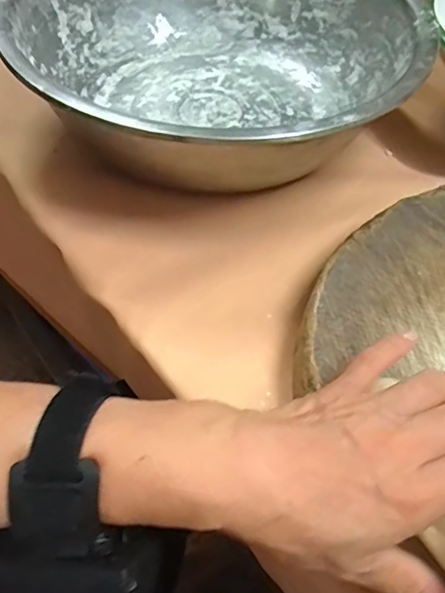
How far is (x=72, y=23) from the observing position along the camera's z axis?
1.621 feet

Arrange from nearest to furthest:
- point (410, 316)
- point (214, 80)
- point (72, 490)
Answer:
point (72, 490)
point (410, 316)
point (214, 80)

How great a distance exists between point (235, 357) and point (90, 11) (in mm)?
381

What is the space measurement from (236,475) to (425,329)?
0.17m

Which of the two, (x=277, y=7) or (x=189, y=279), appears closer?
(x=189, y=279)

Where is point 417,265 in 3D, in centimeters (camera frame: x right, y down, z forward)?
(13.2, -2.1, 35.9)

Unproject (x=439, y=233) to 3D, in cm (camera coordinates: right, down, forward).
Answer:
(15.4, -4.5, 37.8)

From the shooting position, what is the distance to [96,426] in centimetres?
21.8

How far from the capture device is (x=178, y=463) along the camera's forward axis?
0.700 feet

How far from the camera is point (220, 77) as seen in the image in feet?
1.78

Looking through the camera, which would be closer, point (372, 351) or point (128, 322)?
point (372, 351)

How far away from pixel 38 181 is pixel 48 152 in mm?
35

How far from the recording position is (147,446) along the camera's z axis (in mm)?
215

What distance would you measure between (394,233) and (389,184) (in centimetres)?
10.4

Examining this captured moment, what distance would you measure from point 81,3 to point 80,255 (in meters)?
0.28

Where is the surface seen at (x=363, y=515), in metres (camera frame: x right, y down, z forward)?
(0.056, 0.087, 0.212)

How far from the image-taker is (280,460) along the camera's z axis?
219 millimetres

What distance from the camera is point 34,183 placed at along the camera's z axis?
43.0cm

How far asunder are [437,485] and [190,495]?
101 mm

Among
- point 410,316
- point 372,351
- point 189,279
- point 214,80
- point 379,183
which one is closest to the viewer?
point 372,351

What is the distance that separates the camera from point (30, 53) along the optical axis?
16.83 inches

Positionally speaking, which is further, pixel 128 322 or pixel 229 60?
pixel 229 60

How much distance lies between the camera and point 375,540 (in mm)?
212
